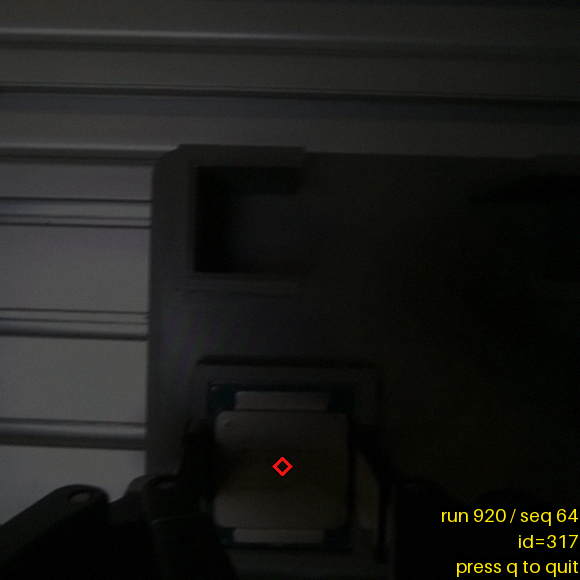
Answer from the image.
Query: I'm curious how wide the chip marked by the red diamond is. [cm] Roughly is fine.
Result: 4 cm.
